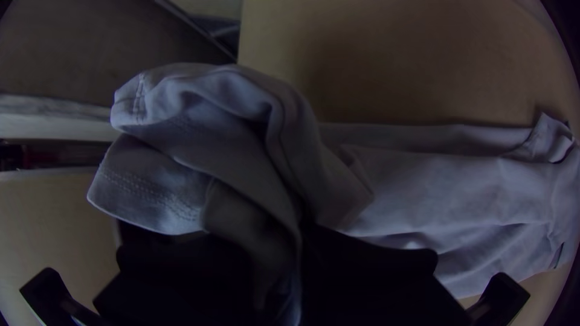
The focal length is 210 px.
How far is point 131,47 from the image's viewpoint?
243 mm

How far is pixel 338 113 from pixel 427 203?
0.102 meters

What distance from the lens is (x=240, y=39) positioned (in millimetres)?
198

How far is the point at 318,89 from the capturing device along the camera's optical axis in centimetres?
17.1

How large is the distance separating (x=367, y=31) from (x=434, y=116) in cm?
10.0

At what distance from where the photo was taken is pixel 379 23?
0.149m

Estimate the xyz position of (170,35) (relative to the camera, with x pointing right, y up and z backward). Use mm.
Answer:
(-205, 249, -304)

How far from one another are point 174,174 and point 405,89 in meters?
0.180

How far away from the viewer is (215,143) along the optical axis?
7.8 cm

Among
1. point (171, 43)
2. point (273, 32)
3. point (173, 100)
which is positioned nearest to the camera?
point (173, 100)

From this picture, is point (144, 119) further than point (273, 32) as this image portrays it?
No

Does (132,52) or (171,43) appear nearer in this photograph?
(132,52)

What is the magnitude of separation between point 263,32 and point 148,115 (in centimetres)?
17.4

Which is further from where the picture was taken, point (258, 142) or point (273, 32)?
point (273, 32)

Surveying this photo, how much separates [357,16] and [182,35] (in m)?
0.336

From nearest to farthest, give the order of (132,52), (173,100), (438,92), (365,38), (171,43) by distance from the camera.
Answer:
(173,100), (438,92), (365,38), (132,52), (171,43)

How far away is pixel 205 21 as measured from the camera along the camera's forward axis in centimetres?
32.1

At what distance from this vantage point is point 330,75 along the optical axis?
0.550 feet

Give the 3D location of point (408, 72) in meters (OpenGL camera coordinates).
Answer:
(0.115, 0.082, -0.143)

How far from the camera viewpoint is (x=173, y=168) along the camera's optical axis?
0.080m

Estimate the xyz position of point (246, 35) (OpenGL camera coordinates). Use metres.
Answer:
(-0.034, 0.143, -0.195)

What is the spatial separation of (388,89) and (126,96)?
0.182 m

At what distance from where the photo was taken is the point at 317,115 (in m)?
0.173
